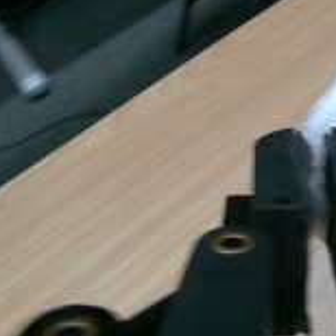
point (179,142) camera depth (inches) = 13
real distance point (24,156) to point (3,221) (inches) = 44
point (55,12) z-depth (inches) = 75
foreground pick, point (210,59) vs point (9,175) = point (210,59)
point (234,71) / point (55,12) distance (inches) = 67
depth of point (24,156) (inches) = 56
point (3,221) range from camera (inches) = 13
